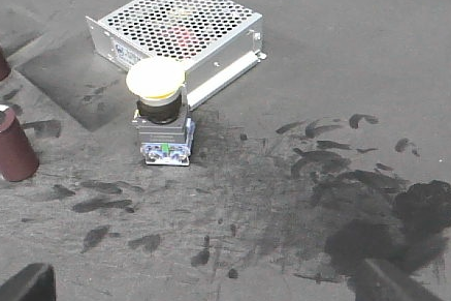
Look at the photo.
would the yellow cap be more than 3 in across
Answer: No.
